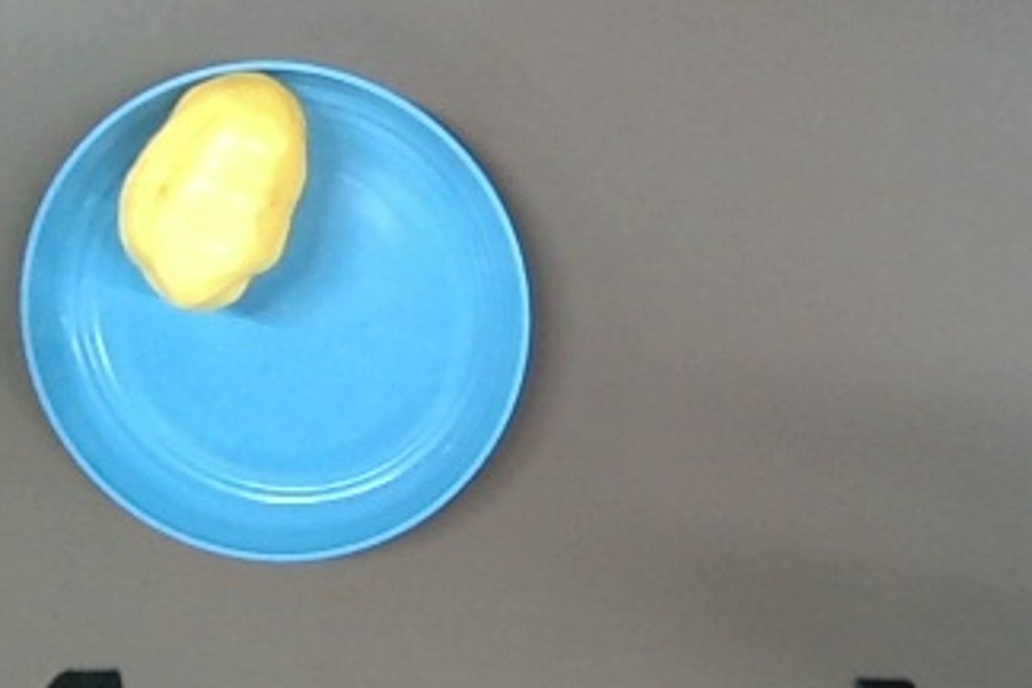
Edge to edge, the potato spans 6 centimetres.
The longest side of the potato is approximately 9 centimetres.
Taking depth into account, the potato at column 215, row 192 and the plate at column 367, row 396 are 11 centimetres apart.
